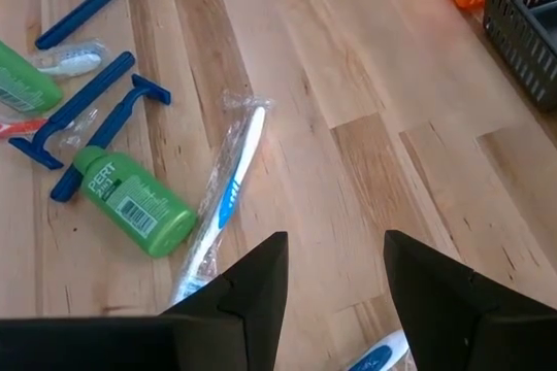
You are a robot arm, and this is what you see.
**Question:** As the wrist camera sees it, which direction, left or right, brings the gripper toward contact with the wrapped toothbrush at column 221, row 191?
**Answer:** left

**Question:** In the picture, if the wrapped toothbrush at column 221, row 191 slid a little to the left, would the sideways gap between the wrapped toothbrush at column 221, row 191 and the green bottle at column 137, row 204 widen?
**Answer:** no

